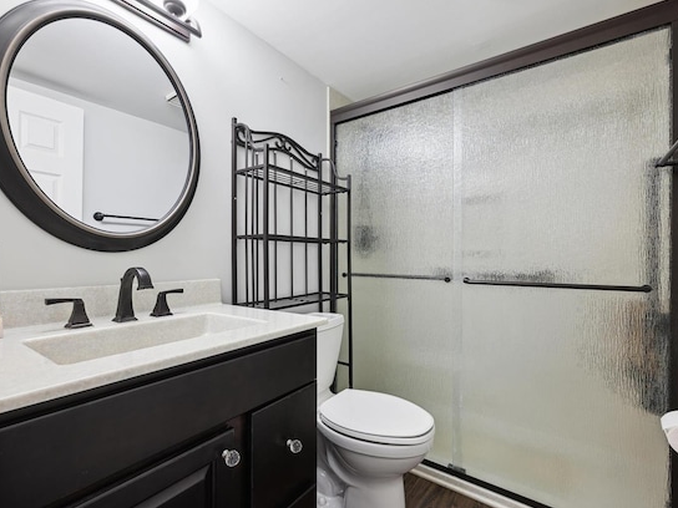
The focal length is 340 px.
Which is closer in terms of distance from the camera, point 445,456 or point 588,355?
point 588,355

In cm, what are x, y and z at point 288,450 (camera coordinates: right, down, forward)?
(-14, 55, 93)

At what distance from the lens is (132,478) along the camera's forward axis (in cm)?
60

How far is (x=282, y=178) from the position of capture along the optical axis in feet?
5.79

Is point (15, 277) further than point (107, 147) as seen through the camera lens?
No

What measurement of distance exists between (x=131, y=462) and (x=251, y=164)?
1.28m

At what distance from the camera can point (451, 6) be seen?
58.5 inches

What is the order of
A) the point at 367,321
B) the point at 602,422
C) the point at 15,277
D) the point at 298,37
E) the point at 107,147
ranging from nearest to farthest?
1. the point at 15,277
2. the point at 107,147
3. the point at 602,422
4. the point at 298,37
5. the point at 367,321

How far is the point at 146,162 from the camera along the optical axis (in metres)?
1.21

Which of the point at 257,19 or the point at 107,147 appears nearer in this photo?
the point at 107,147

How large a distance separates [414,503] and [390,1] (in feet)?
7.48

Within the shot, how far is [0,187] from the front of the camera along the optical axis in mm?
885

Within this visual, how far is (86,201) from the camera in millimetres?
1047

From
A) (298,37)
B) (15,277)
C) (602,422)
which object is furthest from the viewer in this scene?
(298,37)

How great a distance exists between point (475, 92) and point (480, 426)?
168cm

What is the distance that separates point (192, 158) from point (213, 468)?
3.58 feet

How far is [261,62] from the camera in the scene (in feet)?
5.54

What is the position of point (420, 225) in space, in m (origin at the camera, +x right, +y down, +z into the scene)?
(0.46, -0.16, 1.90)

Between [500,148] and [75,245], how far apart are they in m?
1.77

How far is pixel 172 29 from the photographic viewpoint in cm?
128

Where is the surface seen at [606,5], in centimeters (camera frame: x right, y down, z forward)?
(116, -108, 148)

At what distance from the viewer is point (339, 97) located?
227 cm

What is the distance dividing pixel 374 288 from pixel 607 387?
1.18 meters
